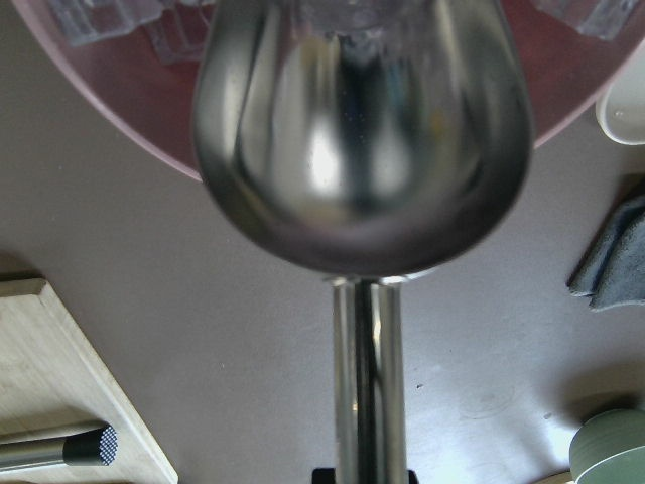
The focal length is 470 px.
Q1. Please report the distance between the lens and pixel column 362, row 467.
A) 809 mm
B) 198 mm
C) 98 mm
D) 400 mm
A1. C

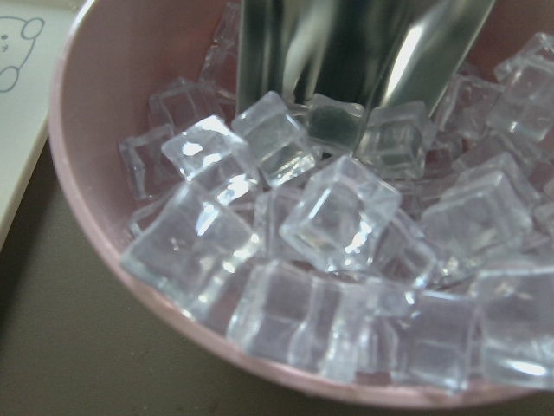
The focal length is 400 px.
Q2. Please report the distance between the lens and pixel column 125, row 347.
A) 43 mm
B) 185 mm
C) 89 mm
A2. B

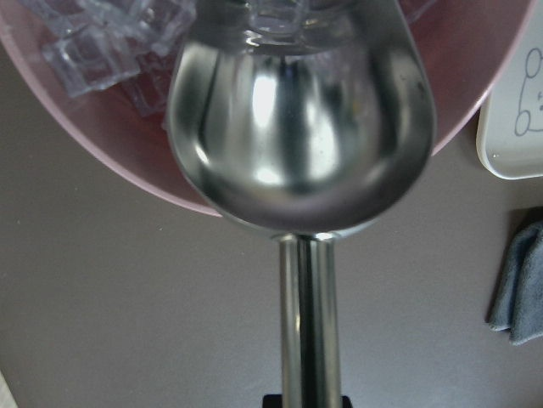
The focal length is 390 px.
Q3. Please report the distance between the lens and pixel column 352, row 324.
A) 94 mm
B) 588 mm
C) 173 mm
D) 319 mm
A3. D

